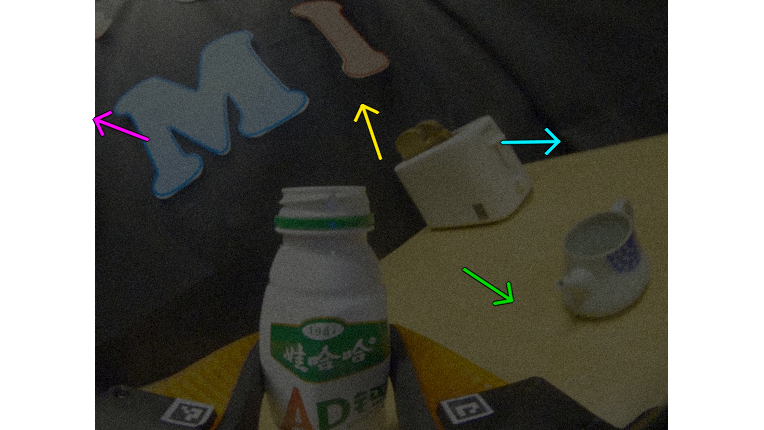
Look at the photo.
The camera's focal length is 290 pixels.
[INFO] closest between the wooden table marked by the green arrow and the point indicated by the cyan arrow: the wooden table marked by the green arrow
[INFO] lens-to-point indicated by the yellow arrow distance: 57.7cm
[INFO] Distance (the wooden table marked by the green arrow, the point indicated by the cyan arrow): 58.7cm
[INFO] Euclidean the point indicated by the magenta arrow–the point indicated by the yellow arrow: 62.5cm
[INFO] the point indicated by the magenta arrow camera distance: 36.2cm
